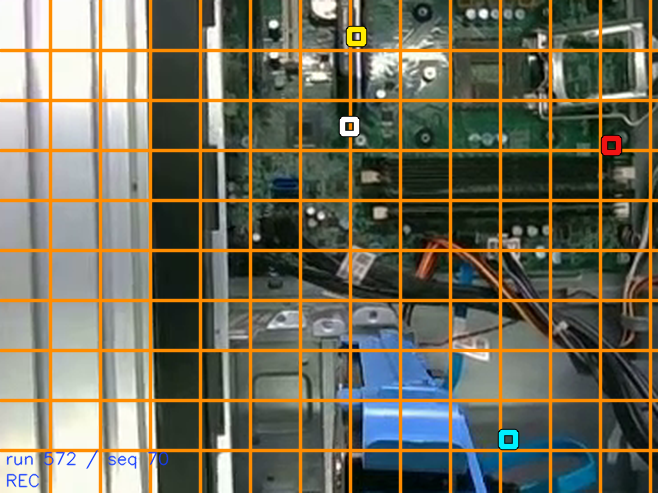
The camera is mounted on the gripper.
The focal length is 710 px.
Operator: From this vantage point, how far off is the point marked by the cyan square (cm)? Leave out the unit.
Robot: 43.0
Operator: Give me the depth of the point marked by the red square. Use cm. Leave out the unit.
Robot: 41.6
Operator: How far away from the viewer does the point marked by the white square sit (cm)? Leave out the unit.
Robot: 41.6
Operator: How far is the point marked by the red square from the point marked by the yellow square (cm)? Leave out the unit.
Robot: 17.6
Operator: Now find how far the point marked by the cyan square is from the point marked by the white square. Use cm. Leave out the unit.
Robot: 21.5
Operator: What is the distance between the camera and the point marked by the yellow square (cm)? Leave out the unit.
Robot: 34.7
